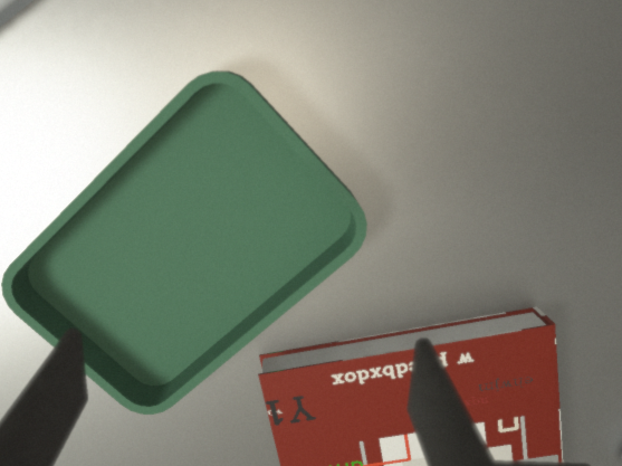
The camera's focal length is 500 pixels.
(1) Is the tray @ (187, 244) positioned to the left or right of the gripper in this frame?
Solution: left
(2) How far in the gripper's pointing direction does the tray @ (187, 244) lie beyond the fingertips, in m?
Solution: 0.117 metres
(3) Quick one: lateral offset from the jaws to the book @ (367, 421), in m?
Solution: 0.052 metres to the right
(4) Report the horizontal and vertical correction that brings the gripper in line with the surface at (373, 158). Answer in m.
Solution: 0.050 metres to the right and 0.024 metres up
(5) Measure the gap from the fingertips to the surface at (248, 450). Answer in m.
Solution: 0.178 metres
